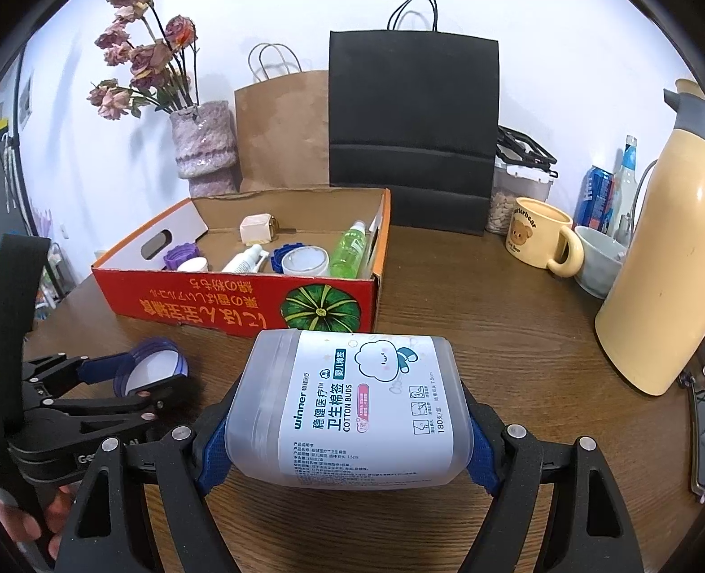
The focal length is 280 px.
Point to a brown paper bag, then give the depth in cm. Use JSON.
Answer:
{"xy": [284, 131], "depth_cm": 42.3}

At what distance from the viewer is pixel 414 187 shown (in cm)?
39.3

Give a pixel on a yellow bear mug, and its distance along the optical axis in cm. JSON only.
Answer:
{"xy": [540, 241], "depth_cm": 30.8}

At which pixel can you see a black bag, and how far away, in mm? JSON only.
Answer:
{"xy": [414, 127], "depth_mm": 345}

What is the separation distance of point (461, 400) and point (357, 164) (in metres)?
0.38

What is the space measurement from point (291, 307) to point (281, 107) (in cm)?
40.3

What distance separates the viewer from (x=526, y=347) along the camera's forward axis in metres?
0.21

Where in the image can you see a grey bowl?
(598, 261)

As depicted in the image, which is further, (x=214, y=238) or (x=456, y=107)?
(x=214, y=238)

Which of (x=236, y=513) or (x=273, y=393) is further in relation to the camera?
(x=236, y=513)

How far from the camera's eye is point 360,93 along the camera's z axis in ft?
1.09

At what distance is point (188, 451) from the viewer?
0.06m

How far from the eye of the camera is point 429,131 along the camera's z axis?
342 mm

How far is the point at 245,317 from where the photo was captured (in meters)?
0.21

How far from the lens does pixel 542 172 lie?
324 millimetres

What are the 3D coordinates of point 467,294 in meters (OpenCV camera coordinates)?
(0.123, 0.008, 0.277)

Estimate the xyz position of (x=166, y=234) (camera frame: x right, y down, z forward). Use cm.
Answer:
(-27.4, -8.0, 33.7)

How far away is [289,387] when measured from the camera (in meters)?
0.09

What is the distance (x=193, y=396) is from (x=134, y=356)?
6.3 centimetres

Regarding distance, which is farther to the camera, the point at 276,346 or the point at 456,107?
the point at 456,107

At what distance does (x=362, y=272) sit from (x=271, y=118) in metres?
0.36

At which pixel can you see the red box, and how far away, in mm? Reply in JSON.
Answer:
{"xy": [246, 306], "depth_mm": 201}

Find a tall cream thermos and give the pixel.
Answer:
(659, 275)
